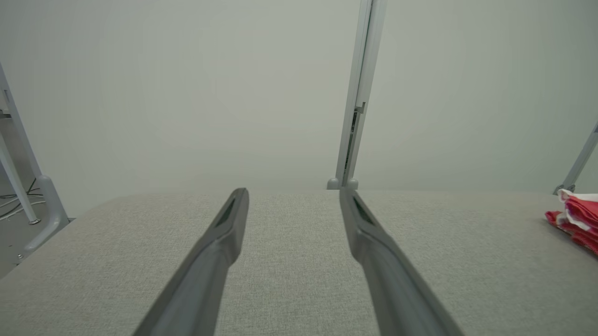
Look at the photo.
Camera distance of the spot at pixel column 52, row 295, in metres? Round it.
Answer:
0.22
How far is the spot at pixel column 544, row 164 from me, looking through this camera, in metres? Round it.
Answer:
0.88
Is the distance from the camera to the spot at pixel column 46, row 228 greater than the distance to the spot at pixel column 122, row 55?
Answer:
yes
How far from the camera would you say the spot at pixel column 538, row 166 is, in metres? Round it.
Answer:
0.88
